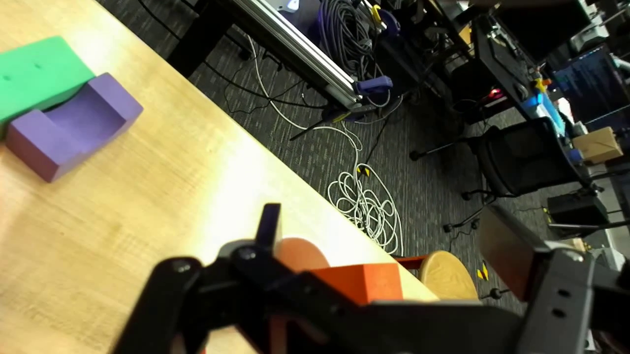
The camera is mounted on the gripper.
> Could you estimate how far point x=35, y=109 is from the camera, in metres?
0.228 m.
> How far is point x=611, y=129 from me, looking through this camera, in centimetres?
270.7 cm.
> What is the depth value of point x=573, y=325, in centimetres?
8.0 cm.
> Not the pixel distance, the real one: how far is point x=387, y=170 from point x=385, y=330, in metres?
2.745 m.
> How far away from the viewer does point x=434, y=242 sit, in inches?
114.6 in.
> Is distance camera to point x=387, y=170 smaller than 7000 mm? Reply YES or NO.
YES.
